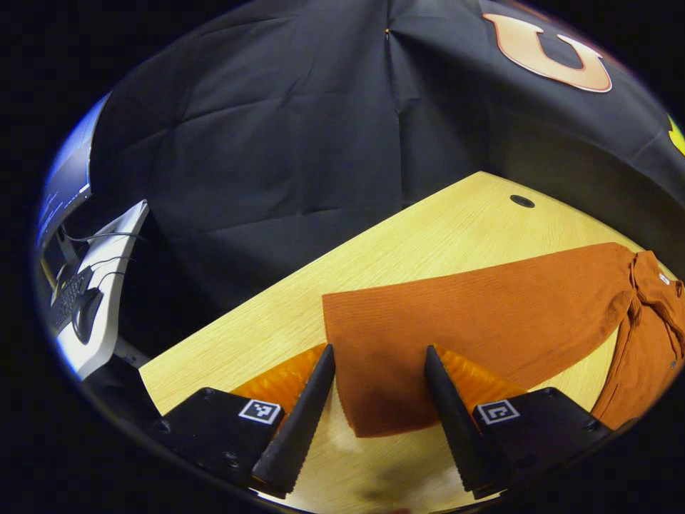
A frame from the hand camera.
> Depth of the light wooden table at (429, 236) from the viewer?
24.0 cm
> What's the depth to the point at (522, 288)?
16.3 cm
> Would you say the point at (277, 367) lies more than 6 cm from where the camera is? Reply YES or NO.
YES
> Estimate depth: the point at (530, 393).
5.2 cm
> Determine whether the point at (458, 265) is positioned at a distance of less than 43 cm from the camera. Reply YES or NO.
YES
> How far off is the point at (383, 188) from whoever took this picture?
58.2 cm
